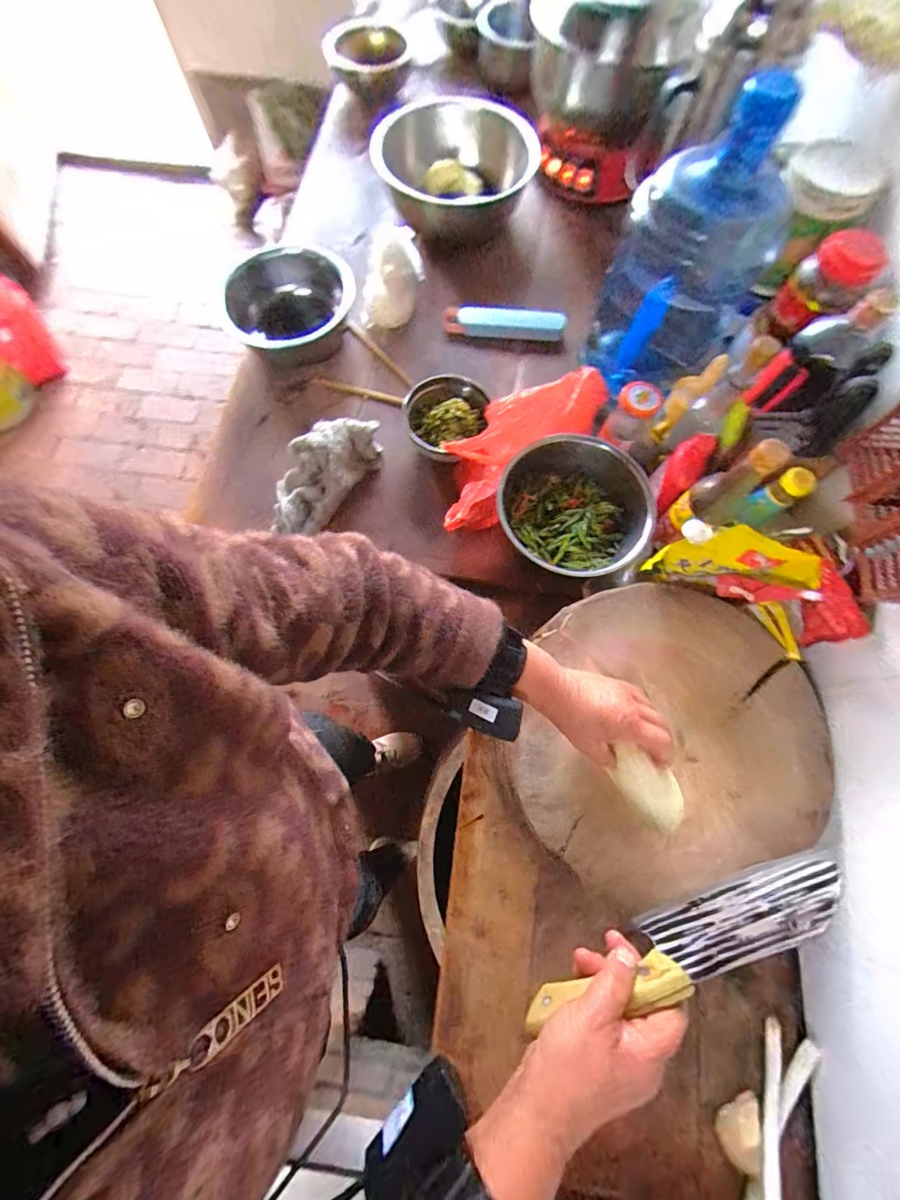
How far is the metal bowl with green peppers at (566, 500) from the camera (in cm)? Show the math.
Edge pixels: (497, 508), (655, 508)
True size: about 24.5 cm
Apparent size = 655 - 497 = 158 px
Focal length: about 430 px
Distance from the camera = focal length * true size / apparent size = 430 * 24.5 / 158 = 66.7 cm
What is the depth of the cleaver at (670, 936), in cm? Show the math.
Edge pixels: (524, 1028), (840, 872)
True size: about 27.0 cm
Apparent size = sqrt((840 - 524)^2 + (1028 - 872)^2) = 352 px
Distance from the camera = focal length * true size / apparent size = 430 * 27.0 / 352 = 33.0 cm
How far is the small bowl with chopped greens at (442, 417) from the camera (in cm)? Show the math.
Edge pixels: (445, 374), (445, 463)
True size: about 14.9 cm
Apparent size = 463 - 374 = 89 px
Distance from the camera = focal length * true size / apparent size = 430 * 14.9 / 89 = 72.0 cm
